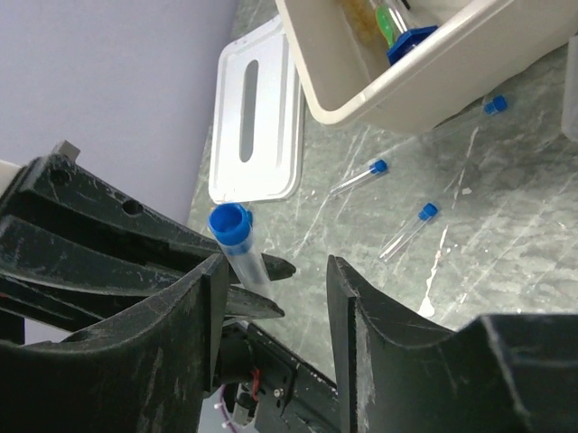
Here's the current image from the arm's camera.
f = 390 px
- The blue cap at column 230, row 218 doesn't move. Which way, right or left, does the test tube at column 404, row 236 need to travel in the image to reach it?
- Left
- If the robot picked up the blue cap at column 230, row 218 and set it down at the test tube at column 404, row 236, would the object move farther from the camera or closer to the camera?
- Farther
